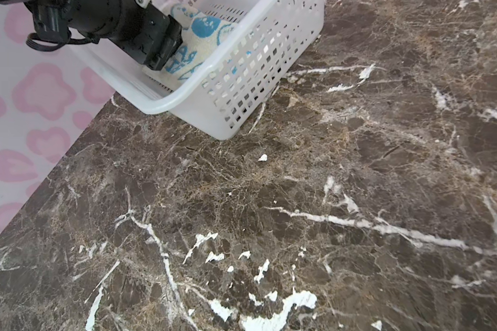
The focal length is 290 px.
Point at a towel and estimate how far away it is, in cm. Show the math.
Position in the image: (205, 31)
Endpoints: (169, 88), (205, 14)
Apparent size = sqrt((205 - 169)^2 + (88 - 14)^2) = 82 px
True size ≈ 12.9 cm
Depth = focal length * true size / apparent size = 290 * 12.9 / 82 = 45.6 cm
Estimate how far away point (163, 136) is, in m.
0.411
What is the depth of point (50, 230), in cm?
41.7
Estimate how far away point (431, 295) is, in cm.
20.7
